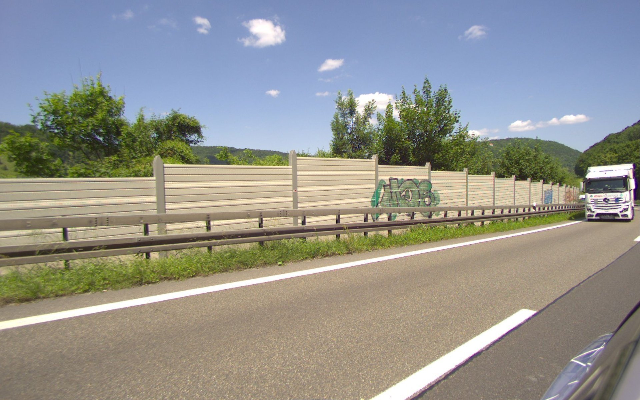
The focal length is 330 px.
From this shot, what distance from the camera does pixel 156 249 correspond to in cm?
642

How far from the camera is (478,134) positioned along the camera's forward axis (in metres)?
22.8

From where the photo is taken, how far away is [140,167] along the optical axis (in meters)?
10.4

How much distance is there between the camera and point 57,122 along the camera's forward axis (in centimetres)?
1230

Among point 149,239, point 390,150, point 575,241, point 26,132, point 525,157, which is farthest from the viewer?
point 525,157

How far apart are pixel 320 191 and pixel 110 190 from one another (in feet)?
20.0

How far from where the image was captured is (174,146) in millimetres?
13677

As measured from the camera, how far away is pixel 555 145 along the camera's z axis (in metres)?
34.9

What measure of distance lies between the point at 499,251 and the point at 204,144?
40.2ft

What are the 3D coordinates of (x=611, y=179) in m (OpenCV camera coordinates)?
(21.99, -1.21, 24.60)

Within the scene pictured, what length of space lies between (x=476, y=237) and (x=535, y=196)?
18.7 metres

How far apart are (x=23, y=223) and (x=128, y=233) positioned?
7.69 ft

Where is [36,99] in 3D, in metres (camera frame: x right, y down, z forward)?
(-10.08, -3.34, 11.95)

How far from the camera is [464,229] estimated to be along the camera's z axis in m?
13.8

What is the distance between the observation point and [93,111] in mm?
13205

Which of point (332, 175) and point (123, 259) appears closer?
point (123, 259)

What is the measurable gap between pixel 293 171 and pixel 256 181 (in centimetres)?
133

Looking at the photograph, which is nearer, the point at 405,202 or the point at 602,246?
the point at 602,246

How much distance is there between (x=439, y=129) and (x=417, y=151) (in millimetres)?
1621

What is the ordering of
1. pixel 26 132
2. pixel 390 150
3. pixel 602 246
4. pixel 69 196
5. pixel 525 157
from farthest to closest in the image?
pixel 525 157, pixel 390 150, pixel 26 132, pixel 602 246, pixel 69 196

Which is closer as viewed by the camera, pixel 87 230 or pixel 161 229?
pixel 87 230

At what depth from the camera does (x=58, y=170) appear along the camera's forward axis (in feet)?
44.8

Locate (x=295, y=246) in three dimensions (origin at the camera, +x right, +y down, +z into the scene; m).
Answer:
(-0.51, 1.20, 8.29)
